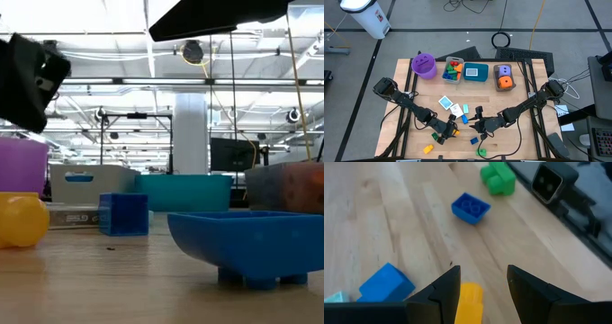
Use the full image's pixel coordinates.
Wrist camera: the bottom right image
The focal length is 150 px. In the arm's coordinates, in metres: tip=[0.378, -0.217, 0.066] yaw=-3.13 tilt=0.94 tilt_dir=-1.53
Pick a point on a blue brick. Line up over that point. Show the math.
Blue brick: pixel (471, 207)
Spot straight below the gripper: (481, 287)
Error right in the image: about -0.009 m
Error up in the image: about 0.112 m
Image right, in the arm's axes = (cos(yaw), sin(yaw)) = (cos(-3.13), sin(-3.13)) = (-1.000, -0.012)
Image up, in the arm's axes = (-sin(yaw), cos(yaw)) = (0.012, -1.000)
Move = error right * image right + error up * image up = -0.009 * (-1.000, -0.012) + 0.112 * (0.012, -1.000) = (0.010, -0.112) m
Target = tip + move = (0.378, -0.217) + (0.010, -0.112) = (0.388, -0.329) m
Length of the move = sqrt(0.010^2 + (-0.112)^2) = 0.112 m
Already lined up (within 0.02 m)? 0.112 >= 0.02, so no
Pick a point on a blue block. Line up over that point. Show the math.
Blue block: pixel (386, 283)
Spot straight below the gripper: (481, 287)
Error right in the image: about -0.097 m
Error up in the image: about 0.004 m
Image right, in the arm's axes = (cos(yaw), sin(yaw)) = (cos(-3.13), sin(-3.13)) = (-1.000, -0.012)
Image up, in the arm's axes = (-sin(yaw), cos(yaw)) = (0.012, -1.000)
Move = error right * image right + error up * image up = -0.097 * (-1.000, -0.012) + 0.004 * (0.012, -1.000) = (0.097, -0.003) m
Target = tip + move = (0.378, -0.217) + (0.097, -0.003) = (0.475, -0.220) m
Length of the move = sqrt(0.097^2 + (-0.003)^2) = 0.097 m
Already lined up (within 0.02 m)? 0.097 >= 0.02, so no
